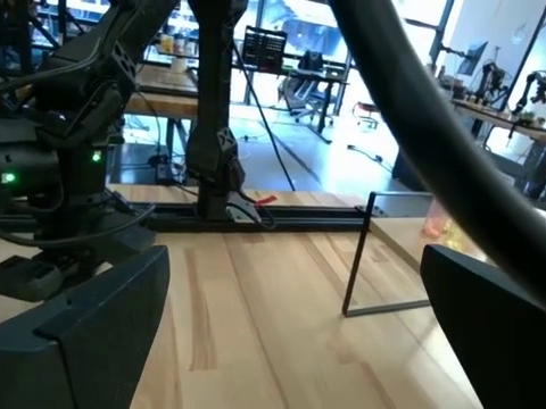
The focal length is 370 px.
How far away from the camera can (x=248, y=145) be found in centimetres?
382.8

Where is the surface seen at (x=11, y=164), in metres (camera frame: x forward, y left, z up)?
(0.290, 0.209, 0.032)

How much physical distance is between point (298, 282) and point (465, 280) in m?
0.48

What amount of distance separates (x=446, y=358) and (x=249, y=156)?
10.390 ft

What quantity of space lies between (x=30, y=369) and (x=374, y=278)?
0.60 meters

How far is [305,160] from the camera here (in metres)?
3.72

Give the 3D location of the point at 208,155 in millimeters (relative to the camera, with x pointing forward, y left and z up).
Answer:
(577, 101, 78)

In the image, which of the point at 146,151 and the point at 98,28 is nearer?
the point at 98,28

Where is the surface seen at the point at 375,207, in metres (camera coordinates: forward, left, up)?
(0.463, -0.129, -0.003)

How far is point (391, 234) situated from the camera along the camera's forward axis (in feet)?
1.44

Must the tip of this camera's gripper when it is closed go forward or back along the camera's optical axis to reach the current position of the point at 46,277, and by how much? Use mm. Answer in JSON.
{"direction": "forward", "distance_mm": 216}

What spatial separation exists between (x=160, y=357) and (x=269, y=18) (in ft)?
15.71

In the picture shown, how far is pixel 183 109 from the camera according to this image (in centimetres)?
153.8

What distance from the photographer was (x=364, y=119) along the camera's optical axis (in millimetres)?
5091

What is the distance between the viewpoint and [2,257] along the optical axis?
48.8 cm

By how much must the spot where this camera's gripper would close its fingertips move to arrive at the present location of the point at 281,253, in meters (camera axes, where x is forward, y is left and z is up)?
(0.516, -0.005, -0.066)

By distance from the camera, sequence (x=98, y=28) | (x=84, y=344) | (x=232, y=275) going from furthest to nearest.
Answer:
(x=232, y=275)
(x=98, y=28)
(x=84, y=344)

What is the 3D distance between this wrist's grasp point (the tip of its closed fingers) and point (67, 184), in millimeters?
315

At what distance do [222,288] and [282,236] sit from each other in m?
0.19

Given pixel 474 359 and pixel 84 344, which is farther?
pixel 474 359

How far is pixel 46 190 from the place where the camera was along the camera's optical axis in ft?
1.08

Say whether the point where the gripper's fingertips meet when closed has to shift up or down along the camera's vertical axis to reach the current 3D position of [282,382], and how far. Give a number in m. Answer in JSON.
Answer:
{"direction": "down", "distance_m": 0.173}

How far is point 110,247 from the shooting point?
0.37 meters

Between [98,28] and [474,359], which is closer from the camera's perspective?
[474,359]

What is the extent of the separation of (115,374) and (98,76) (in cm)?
32.3

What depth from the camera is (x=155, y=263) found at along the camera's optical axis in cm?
9.3

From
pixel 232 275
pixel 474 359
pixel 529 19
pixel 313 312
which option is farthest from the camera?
pixel 529 19
